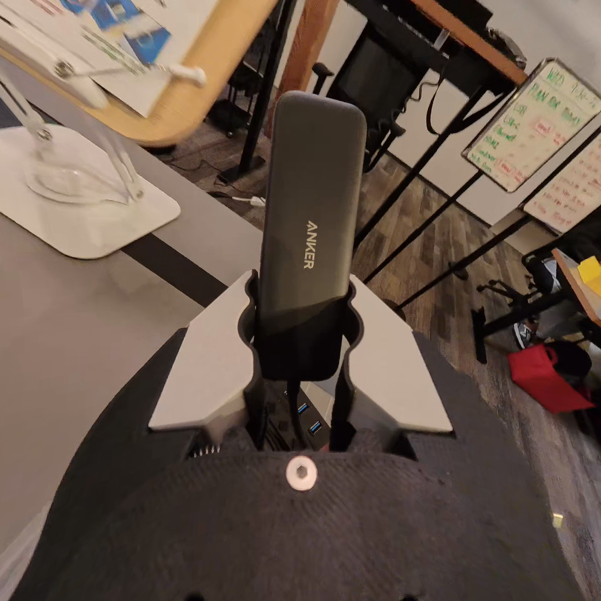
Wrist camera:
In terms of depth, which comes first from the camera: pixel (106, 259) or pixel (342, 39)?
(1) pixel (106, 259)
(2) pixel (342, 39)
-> 1
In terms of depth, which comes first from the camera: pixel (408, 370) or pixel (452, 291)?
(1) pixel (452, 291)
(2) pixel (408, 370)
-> 2
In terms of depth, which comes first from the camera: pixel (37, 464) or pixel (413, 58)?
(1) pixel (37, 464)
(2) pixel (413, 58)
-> 1
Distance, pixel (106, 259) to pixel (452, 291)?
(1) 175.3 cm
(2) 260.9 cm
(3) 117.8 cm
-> 2
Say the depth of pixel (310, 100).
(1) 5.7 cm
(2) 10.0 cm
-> 2
